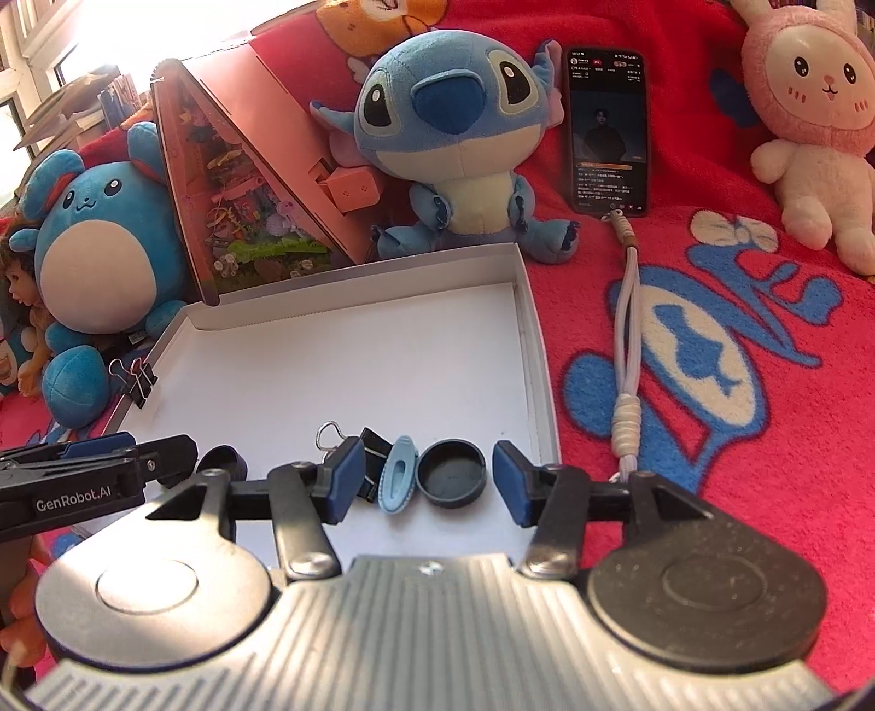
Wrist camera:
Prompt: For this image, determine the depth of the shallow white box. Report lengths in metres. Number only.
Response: 0.210

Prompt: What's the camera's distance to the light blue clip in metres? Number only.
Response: 0.196

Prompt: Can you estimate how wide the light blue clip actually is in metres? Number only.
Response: 0.017

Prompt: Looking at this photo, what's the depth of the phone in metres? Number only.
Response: 0.313

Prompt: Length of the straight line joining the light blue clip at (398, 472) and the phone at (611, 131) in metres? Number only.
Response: 0.340

